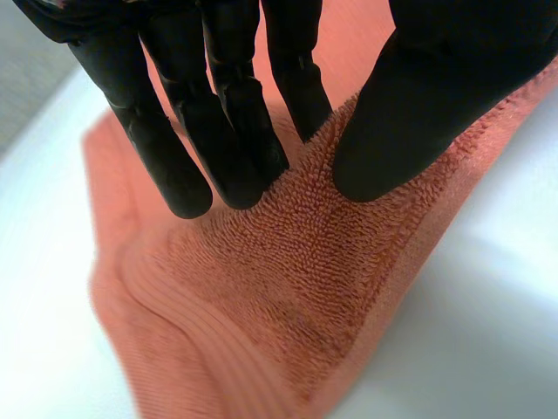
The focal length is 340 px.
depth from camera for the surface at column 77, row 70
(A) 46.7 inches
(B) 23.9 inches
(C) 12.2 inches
(B) 23.9 inches
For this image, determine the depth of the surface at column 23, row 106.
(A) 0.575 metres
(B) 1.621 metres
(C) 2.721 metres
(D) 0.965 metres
(A) 0.575 metres
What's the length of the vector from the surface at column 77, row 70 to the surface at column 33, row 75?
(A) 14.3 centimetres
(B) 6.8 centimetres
(B) 6.8 centimetres
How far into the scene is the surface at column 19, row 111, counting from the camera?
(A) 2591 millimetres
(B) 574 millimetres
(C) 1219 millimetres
(B) 574 millimetres
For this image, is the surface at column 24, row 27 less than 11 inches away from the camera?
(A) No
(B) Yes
(A) No
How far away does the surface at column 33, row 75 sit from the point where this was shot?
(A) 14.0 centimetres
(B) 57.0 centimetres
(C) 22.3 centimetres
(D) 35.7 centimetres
(B) 57.0 centimetres
